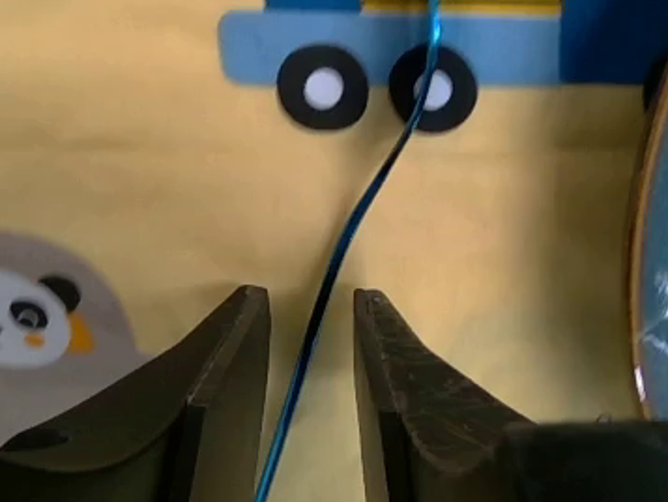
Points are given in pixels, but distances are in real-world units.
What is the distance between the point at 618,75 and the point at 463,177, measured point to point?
39 mm.
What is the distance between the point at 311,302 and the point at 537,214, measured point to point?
52 mm.
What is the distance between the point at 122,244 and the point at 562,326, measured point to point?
98 mm.
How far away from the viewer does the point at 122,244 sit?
150 mm.
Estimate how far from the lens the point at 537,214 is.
158 mm.
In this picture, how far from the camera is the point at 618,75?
151 mm.
